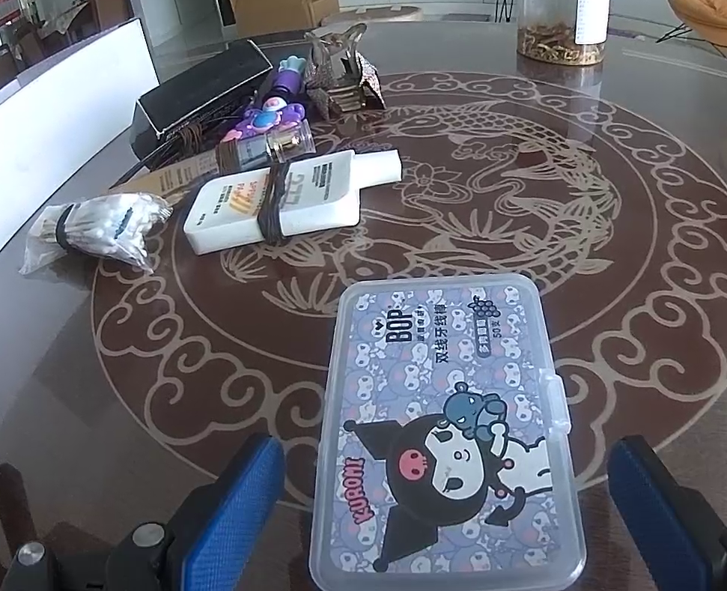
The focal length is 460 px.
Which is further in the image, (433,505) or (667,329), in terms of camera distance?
(667,329)

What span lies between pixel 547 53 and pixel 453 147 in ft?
0.591

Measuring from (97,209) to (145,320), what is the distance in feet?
0.227

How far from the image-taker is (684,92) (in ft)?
0.924

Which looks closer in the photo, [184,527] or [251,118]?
[184,527]

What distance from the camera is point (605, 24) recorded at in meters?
0.308

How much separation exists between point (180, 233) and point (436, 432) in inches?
7.71

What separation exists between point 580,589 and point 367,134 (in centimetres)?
26.2

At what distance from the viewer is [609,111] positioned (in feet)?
0.860

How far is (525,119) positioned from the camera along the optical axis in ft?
0.862

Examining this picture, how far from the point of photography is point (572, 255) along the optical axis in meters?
0.175

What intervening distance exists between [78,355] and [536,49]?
15.69 inches

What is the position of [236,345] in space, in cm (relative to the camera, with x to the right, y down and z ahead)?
(-5.0, 1.9, 17.5)

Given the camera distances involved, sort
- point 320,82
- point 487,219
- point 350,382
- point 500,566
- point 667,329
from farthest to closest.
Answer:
point 320,82 > point 487,219 > point 667,329 > point 350,382 > point 500,566

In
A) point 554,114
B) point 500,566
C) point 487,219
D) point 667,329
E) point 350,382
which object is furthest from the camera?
point 554,114

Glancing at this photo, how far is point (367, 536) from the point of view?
0.279 ft

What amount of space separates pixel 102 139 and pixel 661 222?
1.439 ft

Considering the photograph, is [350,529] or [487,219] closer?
[350,529]

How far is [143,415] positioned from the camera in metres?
0.160

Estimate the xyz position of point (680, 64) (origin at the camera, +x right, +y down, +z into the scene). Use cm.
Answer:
(29.8, -23.6, 33.0)

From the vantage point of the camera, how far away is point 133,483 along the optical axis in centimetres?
14.0

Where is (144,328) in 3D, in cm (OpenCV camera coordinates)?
(-10.1, 1.4, 19.3)

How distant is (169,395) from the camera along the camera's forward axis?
0.539 ft
